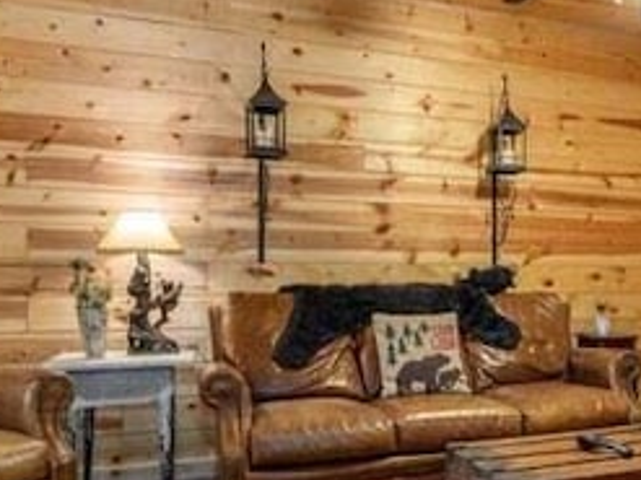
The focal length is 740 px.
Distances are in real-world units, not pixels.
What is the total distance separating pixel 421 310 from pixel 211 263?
3.72ft

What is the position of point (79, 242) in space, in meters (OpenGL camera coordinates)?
(-1.13, -0.02, -3.89)

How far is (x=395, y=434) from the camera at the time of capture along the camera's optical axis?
9.75 ft

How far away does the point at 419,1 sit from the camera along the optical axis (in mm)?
4228

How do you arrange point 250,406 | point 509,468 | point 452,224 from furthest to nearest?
point 452,224 > point 250,406 > point 509,468

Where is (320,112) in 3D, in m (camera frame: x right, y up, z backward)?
(0.03, 0.69, -4.13)

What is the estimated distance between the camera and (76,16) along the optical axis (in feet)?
12.8

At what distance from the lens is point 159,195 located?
3.96m

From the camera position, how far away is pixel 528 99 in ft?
14.4

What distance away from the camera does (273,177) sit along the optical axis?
408cm

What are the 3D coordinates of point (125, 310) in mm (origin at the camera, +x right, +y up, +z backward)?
(-924, -358, -3889)

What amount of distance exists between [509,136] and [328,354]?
1685 mm

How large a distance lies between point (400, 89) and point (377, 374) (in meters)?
1.70

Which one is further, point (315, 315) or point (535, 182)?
point (535, 182)

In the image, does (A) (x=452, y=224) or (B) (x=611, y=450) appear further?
(A) (x=452, y=224)

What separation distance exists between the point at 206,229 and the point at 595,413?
2.17 m

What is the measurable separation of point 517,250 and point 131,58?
234 cm

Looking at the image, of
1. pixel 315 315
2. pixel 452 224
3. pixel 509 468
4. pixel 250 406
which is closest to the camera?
pixel 509 468

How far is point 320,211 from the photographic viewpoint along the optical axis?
413 centimetres

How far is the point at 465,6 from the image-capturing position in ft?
14.0

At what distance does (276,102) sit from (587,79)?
202 centimetres

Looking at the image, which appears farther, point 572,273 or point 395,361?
point 572,273

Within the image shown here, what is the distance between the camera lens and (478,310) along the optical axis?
3744 mm
